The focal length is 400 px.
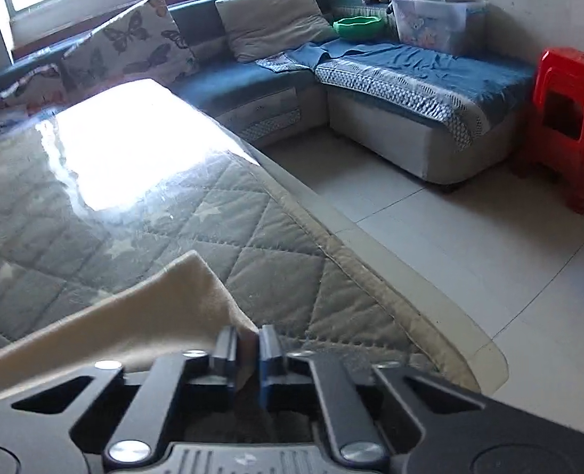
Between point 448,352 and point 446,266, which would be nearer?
point 448,352

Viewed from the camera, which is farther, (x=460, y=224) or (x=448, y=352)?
(x=460, y=224)

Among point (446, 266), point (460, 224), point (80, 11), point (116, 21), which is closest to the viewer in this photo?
point (446, 266)

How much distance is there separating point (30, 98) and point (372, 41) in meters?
1.720

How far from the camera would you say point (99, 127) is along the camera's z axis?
454 millimetres

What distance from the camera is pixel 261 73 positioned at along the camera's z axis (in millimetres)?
1657

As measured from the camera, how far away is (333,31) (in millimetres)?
1957

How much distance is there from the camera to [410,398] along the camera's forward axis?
0.072 meters

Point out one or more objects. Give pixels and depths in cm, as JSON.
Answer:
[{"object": "worktop", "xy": [193, 234], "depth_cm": 24.6}, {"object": "sleeve", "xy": [161, 298], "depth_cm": 16.8}, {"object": "red stool", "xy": [576, 122], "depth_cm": 115.6}]

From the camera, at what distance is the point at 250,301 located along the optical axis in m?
0.195

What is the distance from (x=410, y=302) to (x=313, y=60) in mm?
1714

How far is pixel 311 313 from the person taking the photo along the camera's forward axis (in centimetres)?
18.5

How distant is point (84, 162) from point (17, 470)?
1.275 feet

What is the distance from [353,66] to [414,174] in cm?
51.0

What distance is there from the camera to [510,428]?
0.193 ft

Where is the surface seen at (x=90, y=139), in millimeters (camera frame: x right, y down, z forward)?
(-240, -120, 425)

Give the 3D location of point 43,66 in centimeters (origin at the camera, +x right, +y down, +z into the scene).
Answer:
(-122.4, -87.5, 158.5)

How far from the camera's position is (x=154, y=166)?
33.0 cm
